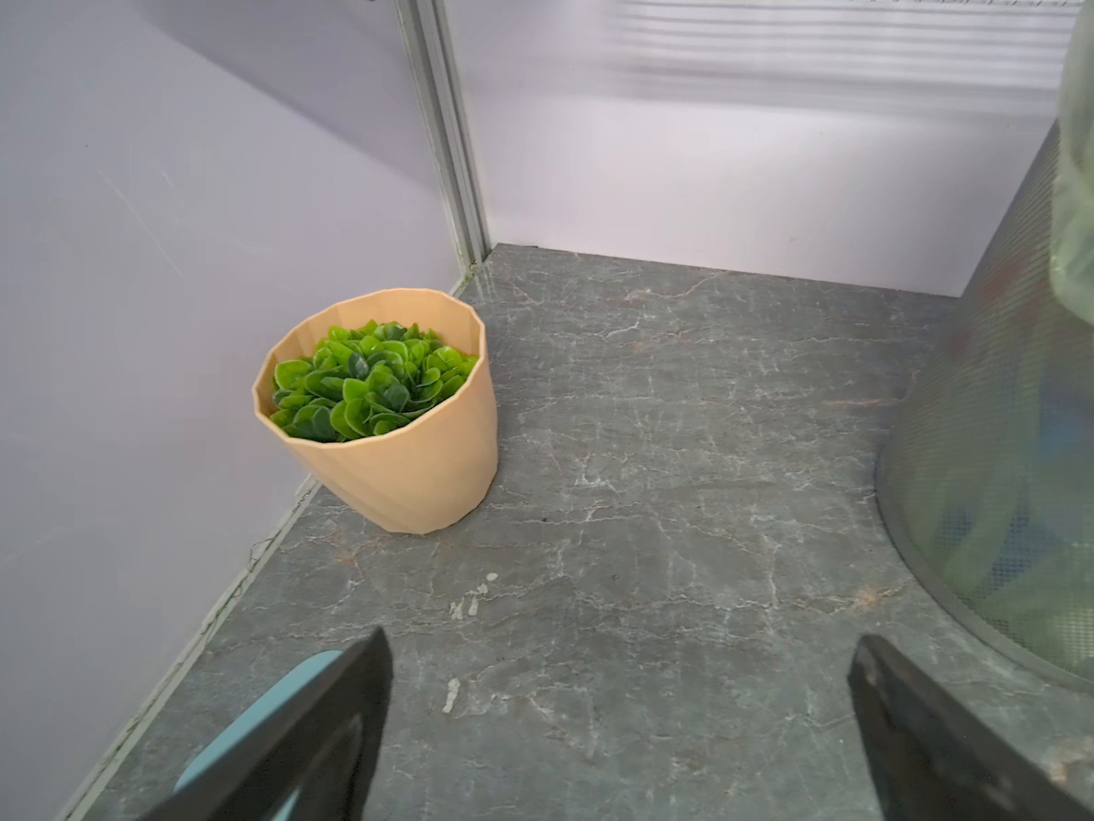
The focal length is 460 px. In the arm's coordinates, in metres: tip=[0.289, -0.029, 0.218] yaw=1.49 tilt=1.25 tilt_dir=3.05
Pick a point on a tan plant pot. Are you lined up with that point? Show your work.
Tan plant pot: at (415, 475)
Spot straight below the gripper: (601, 812)
Gap right in the image ≈ -0.111 m
Gap up in the image ≈ 0.141 m
Image right, in the arm's axes = (cos(yaw), sin(yaw)) = (cos(1.49), sin(1.49)) = (0.081, 0.997)
Image up, in the arm's axes = (-sin(yaw), cos(yaw)) = (-0.997, 0.081)
Move = gap right × image right + gap up × image up = -0.111 × (0.081, 0.997) + 0.141 × (-0.997, 0.081) = (-0.150, -0.099) m
Target = tip + move = (0.289, -0.029) + (-0.150, -0.099) = (0.139, -0.128) m
Length of the move = √((-0.150)² + (-0.099)²) = 0.180 m
Lined up (within 0.02 m)? 0.180 ≥ 0.02, so no
